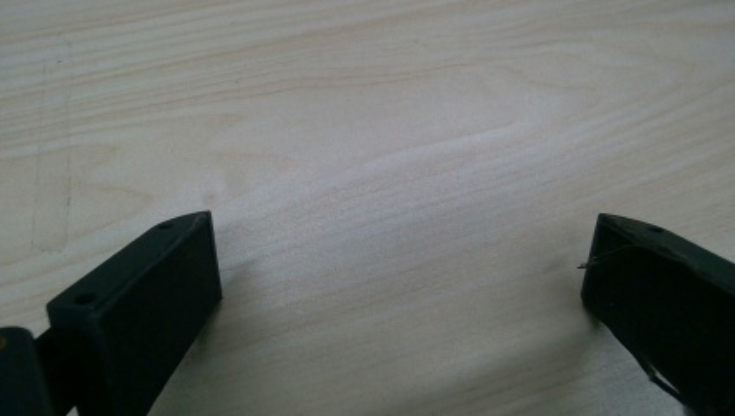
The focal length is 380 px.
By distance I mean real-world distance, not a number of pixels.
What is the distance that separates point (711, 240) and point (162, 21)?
19.9 centimetres

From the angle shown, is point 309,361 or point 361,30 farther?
point 361,30

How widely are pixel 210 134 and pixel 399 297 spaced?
0.257 ft

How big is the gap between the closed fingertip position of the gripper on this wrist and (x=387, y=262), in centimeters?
1.3

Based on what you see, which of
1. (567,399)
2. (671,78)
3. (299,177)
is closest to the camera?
(567,399)

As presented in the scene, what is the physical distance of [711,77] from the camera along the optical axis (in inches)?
5.32

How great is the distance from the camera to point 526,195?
113 millimetres

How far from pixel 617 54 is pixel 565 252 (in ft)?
0.287

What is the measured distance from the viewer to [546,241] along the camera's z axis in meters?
0.107

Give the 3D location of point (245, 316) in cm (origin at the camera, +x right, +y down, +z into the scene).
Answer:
(-3.1, 2.8, 9.7)

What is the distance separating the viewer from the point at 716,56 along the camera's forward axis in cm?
14.0

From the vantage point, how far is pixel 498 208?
111 mm

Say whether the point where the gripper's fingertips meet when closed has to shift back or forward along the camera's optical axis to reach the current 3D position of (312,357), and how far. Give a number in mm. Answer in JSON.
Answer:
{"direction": "back", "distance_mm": 19}

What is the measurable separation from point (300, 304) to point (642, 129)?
124 millimetres

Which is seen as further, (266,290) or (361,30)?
(361,30)

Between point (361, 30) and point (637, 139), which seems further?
point (361, 30)

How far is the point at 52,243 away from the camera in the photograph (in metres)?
0.104

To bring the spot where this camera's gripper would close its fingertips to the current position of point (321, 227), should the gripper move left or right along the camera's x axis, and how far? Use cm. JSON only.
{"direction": "left", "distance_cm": 2.3}

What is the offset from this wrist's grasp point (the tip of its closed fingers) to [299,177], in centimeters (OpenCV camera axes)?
(-3.1, -1.6, 0.2)

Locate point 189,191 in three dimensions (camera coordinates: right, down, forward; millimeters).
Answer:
(-53, -5, 112)

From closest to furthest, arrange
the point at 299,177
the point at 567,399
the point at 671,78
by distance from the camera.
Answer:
the point at 567,399, the point at 299,177, the point at 671,78

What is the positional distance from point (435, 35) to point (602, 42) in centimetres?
6.4

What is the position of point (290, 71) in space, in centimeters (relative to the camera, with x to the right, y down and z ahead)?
(-2.7, -4.8, 13.3)

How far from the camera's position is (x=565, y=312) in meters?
0.099

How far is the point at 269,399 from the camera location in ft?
0.296

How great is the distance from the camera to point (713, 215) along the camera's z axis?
0.110 metres
